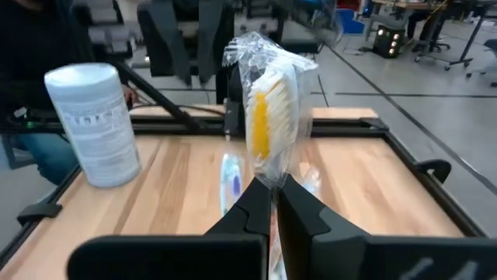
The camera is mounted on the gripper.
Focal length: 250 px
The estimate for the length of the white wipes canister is 230 millimetres.
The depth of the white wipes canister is 388 millimetres.
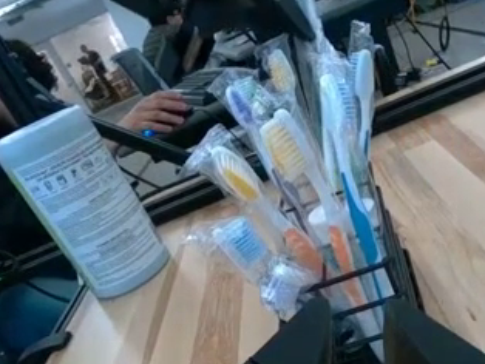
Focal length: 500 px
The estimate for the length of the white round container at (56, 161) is 213 millimetres.
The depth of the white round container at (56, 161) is 535 millimetres.
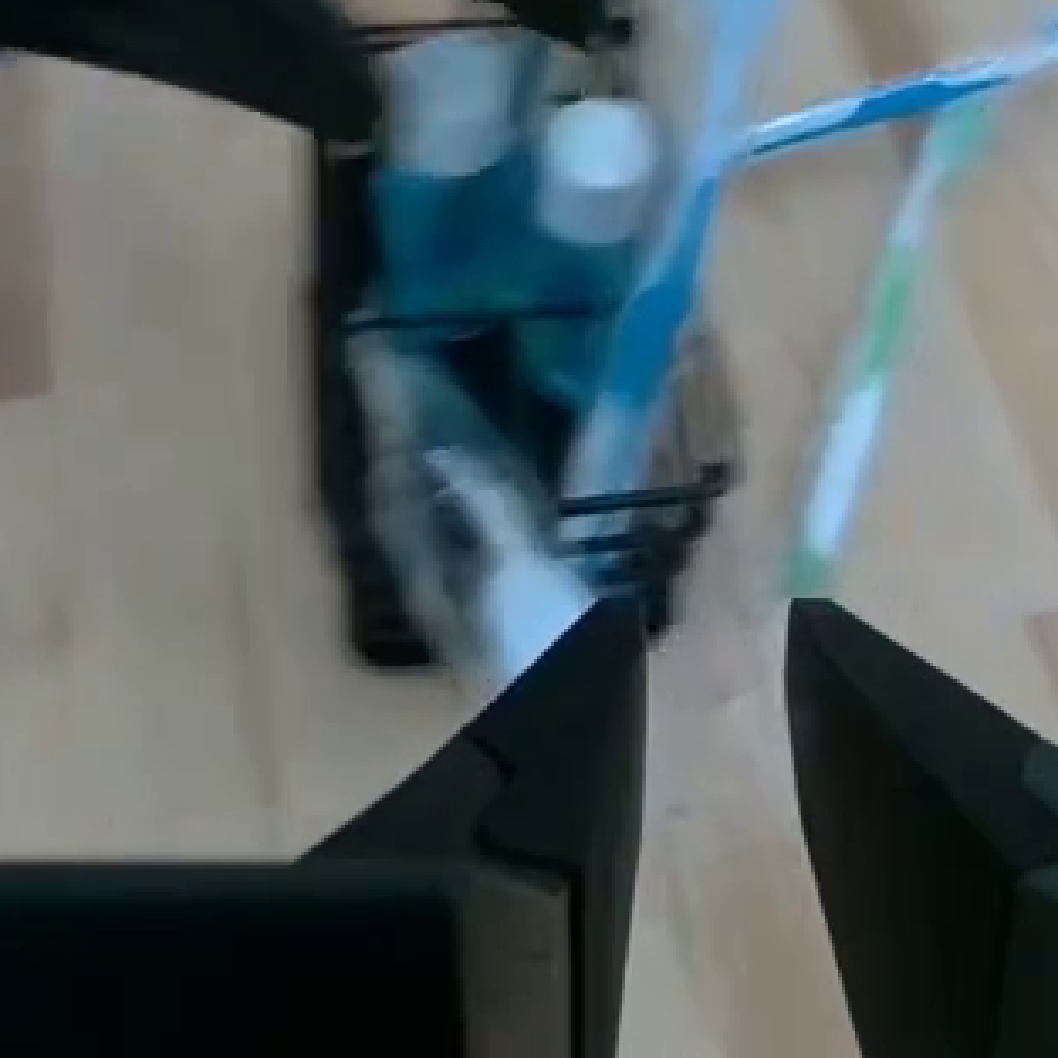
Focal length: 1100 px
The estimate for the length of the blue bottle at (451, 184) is 53 millimetres.
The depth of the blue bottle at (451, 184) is 211 millimetres.
